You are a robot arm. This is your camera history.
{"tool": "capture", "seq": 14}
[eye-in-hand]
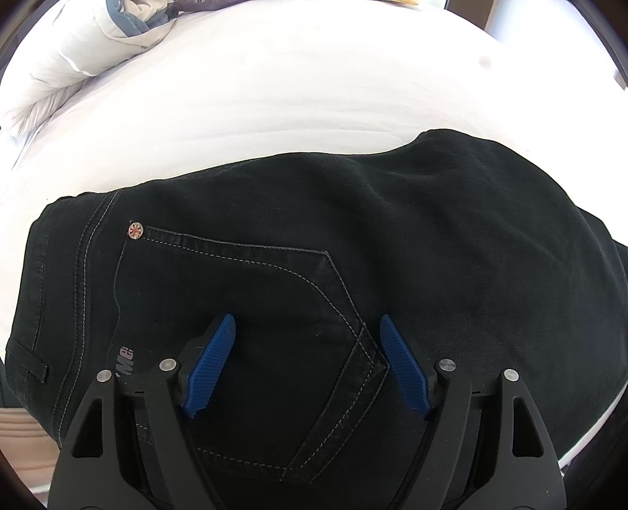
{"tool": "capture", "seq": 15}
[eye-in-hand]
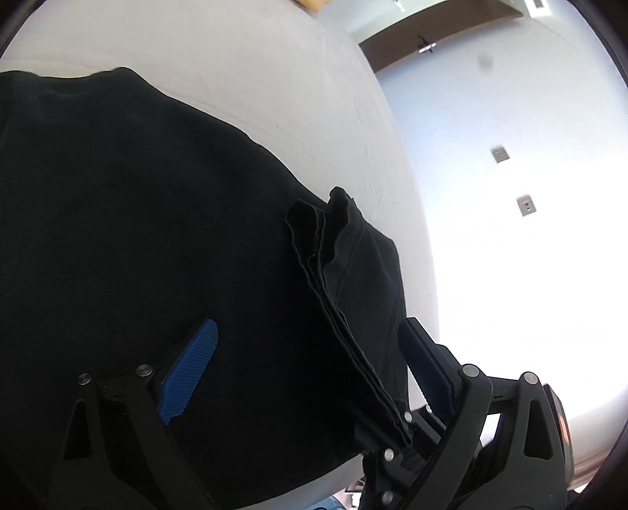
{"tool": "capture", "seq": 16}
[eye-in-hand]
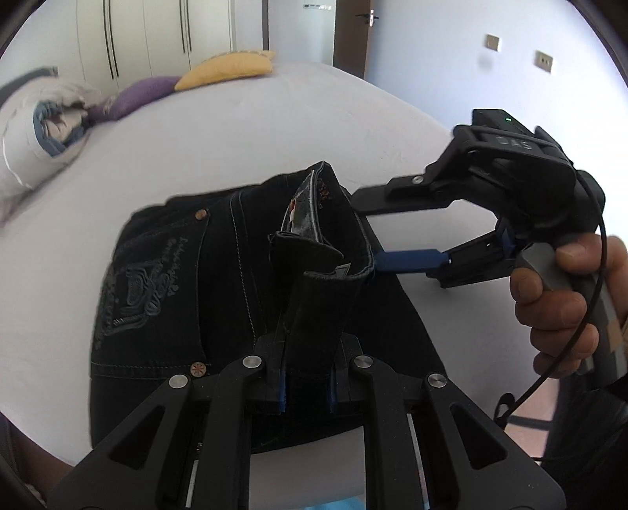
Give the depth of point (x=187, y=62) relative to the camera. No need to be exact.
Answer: about 152 cm
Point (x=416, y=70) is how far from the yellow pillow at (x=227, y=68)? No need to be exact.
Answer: about 138 cm
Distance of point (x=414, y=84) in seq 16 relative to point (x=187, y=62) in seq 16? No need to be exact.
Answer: about 199 cm
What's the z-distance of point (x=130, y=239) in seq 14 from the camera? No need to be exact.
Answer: about 14 cm
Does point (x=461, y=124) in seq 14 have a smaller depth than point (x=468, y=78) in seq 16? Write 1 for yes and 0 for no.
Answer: 1
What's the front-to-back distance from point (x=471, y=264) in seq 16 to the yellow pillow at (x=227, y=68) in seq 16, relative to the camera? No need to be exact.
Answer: about 64 cm
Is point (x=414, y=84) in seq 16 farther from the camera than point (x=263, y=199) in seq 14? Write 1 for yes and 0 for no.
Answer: 1
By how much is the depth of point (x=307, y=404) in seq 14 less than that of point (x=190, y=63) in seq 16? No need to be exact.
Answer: 142 cm
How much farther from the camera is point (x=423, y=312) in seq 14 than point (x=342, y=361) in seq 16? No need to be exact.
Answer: 5 cm
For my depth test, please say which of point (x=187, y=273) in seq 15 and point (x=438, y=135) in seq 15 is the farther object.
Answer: point (x=438, y=135) in seq 15
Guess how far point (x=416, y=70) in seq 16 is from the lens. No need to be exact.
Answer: about 130 cm
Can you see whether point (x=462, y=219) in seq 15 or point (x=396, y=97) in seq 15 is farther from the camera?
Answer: point (x=396, y=97) in seq 15
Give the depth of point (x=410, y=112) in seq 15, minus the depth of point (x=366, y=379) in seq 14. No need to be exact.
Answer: 136 cm
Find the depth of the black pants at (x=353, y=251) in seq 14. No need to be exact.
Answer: about 15 cm
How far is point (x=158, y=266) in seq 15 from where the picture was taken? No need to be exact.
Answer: about 11 cm
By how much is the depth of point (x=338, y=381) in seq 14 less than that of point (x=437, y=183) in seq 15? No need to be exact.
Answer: 113 cm
